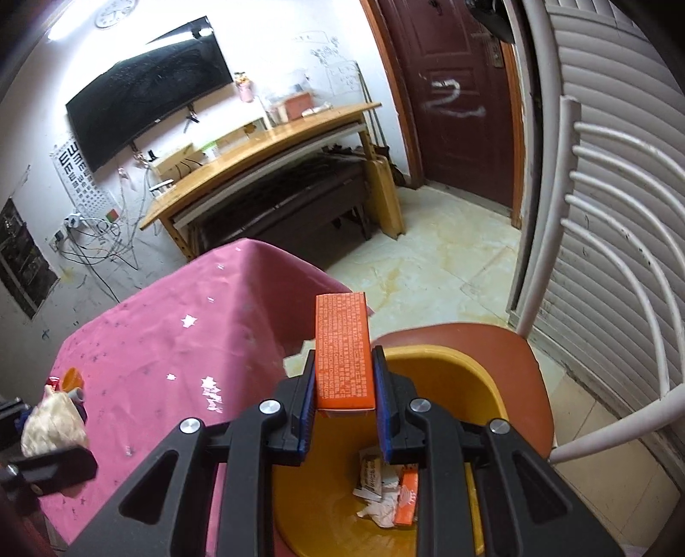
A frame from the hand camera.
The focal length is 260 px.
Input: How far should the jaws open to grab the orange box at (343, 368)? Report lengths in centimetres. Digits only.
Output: 2.2
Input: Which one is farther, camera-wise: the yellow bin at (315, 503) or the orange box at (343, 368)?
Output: yellow bin
